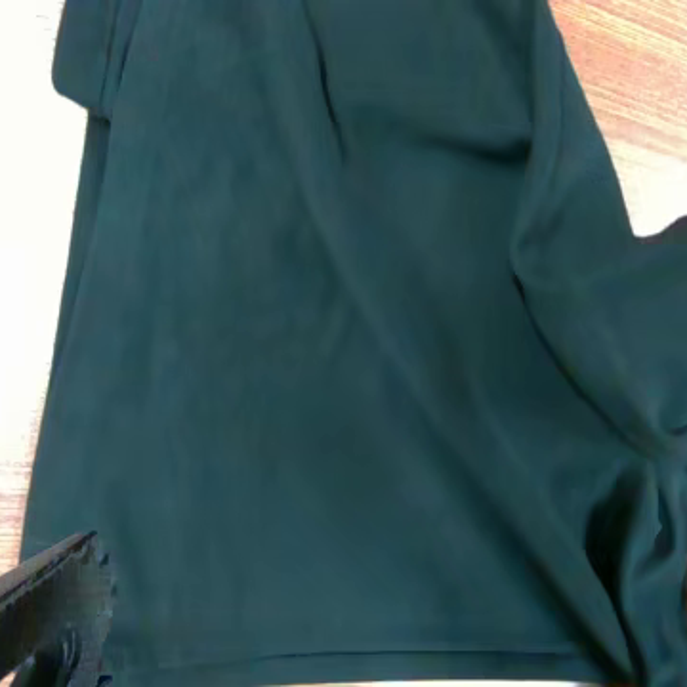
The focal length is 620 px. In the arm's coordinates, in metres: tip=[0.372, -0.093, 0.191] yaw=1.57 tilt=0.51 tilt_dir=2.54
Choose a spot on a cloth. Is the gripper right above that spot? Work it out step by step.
Cloth: at (422, 397)
Spot straight below the gripper: (268, 400)
Offset right in the picture: about 0.074 m
Offset up in the picture: about 0.000 m
Picture right, in the arm's axes = (cos(yaw), sin(yaw)) = (cos(1.57), sin(1.57)) = (0.001, 1.000)
Picture up, in the arm's axes = (-sin(yaw), cos(yaw)) = (-1.000, 0.001)
Move = offset right * picture right + offset up * picture up = 0.074 * (0.001, 1.000) + 0.000 * (-1.000, 0.001) = (0.000, 0.074) m
Target = tip + move = (0.372, -0.093) + (0.000, 0.074) = (0.372, -0.019) m
Distance to move = sqrt(0.000^2 + 0.074^2) = 0.074 m
Lined up (within 0.02 m)? 0.074 >= 0.02, so no
